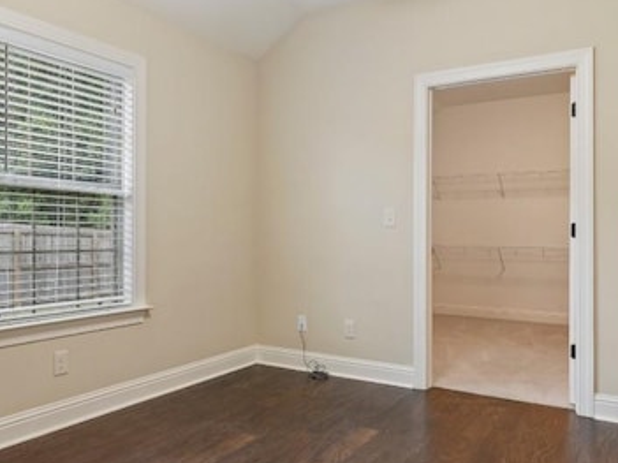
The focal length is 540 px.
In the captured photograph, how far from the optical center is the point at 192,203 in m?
3.80

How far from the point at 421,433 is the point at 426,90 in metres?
2.17

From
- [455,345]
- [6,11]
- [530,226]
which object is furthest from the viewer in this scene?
[530,226]

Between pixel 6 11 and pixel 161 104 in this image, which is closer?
pixel 6 11

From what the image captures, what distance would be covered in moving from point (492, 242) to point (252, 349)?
348 centimetres

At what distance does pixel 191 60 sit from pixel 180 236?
124 centimetres

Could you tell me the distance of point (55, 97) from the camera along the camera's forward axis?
294cm

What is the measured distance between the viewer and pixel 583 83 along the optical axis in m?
3.12

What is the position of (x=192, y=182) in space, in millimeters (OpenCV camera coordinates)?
(-818, -348, 3797)

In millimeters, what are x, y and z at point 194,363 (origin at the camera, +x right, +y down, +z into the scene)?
(-804, 926, 3798)

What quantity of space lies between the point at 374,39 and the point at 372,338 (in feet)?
6.98

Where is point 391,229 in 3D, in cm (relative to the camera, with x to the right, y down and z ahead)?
(58, -1, 377)

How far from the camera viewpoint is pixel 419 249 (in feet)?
11.9

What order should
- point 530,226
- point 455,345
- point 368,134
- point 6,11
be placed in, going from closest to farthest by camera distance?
point 6,11 < point 368,134 < point 455,345 < point 530,226

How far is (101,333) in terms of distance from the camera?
10.4 ft

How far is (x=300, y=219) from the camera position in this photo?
4.18m

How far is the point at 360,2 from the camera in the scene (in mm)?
3872

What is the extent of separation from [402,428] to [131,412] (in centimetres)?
157

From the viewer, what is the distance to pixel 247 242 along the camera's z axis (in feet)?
14.1

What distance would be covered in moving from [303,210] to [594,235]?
78.5 inches

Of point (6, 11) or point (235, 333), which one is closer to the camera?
point (6, 11)

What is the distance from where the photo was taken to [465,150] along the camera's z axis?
656 centimetres

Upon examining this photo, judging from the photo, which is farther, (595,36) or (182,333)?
(182,333)
